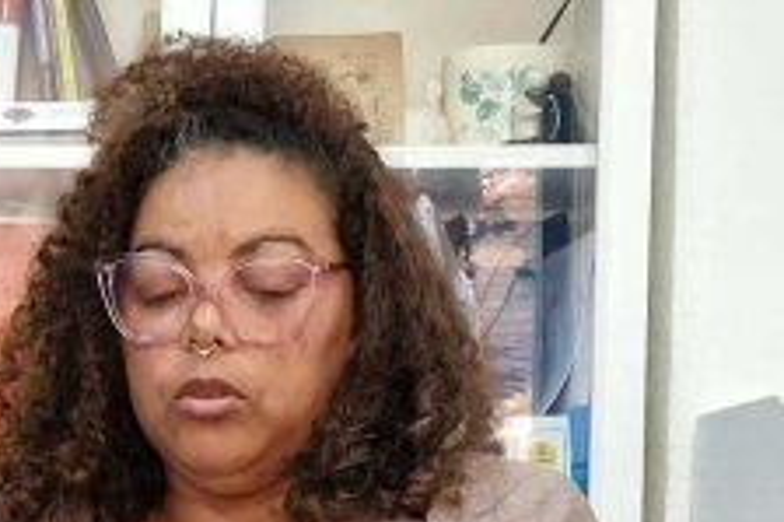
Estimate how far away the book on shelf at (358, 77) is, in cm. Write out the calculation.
Edge pixels: (271, 39), (403, 39)
Physical size ≈ 9.4 cm
Apparent size = 403 − 271 = 132 px
Focal length ≈ 4290 px
Depth = focal length × physical size / apparent size = 4290 × 9.4 / 132 = 305.5 cm
